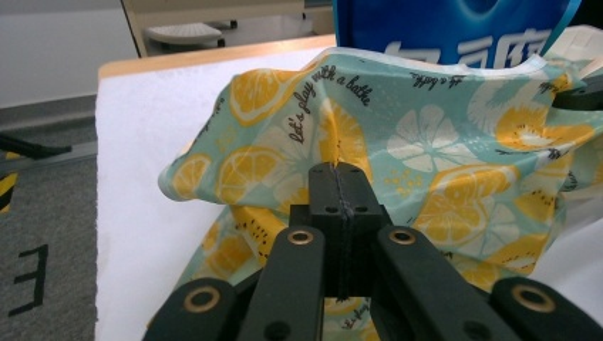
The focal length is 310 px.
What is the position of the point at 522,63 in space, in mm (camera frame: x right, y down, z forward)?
(127, -62, 176)

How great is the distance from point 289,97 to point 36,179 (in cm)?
133.3

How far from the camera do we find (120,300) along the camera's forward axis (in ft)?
0.67

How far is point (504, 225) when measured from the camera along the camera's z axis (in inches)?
6.48

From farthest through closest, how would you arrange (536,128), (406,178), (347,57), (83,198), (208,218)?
1. (83,198)
2. (208,218)
3. (536,128)
4. (406,178)
5. (347,57)

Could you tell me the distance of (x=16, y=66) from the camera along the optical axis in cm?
115.9

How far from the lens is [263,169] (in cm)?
13.3

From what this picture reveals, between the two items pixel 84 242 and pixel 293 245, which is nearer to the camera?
pixel 293 245

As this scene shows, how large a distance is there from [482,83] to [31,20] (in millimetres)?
1503

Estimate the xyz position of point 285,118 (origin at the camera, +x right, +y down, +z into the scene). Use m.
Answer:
(-0.007, -0.020, 0.121)

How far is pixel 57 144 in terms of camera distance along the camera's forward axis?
47.92 inches

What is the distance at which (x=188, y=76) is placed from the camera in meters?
0.43

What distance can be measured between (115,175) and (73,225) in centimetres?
87.1

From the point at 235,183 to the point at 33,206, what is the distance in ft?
3.94

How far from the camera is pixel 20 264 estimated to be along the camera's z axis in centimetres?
85.3

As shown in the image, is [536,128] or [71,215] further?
[71,215]

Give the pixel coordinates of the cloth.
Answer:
(339, 137)

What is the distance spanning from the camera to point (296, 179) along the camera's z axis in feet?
0.42
